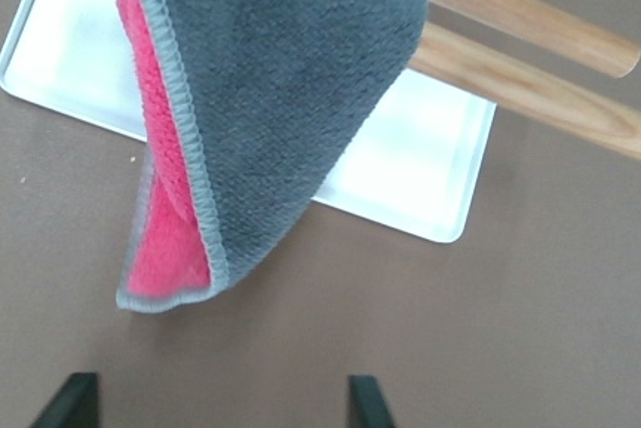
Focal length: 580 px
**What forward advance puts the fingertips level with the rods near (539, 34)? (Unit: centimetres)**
about 6 cm

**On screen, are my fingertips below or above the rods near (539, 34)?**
below

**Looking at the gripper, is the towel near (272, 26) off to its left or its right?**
right

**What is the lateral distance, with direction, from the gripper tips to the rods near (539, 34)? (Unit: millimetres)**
113 mm right

